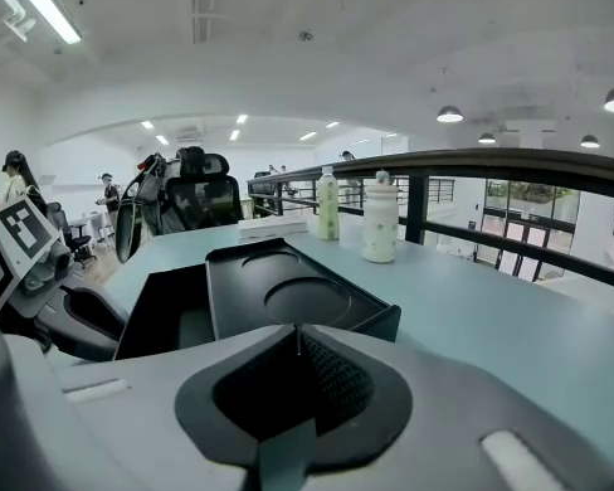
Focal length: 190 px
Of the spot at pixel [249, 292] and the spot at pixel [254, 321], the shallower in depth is the spot at pixel [254, 321].
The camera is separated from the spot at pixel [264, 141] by 4.42 m.
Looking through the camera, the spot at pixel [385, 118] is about 3.46 m away.
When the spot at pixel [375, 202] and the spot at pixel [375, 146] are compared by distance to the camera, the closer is the spot at pixel [375, 202].
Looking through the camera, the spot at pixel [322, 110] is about 2.98 m away.
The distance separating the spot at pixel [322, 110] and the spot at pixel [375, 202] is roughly 3.52 m.
